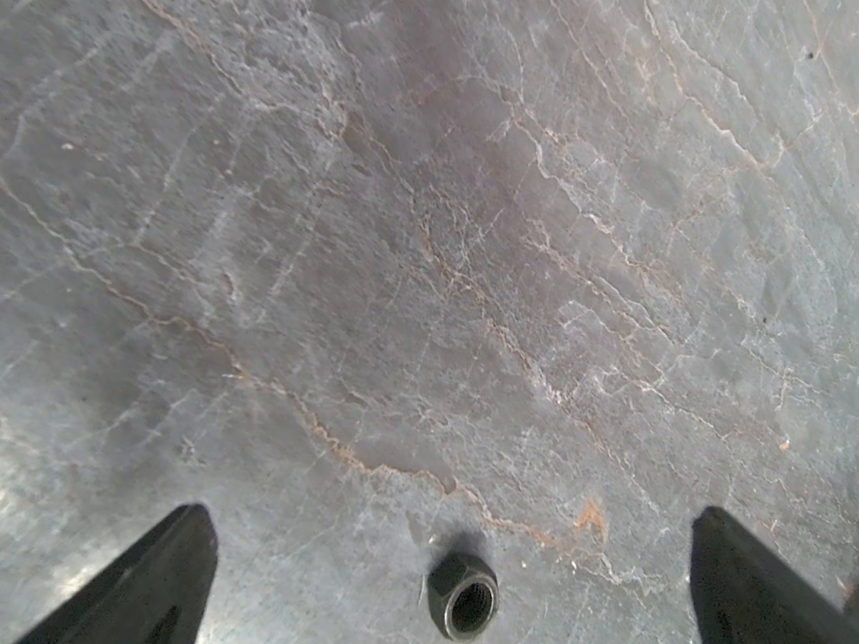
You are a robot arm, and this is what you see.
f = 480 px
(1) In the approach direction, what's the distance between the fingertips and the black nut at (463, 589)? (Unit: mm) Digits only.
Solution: 32
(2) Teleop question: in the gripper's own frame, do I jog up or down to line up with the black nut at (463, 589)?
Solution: down
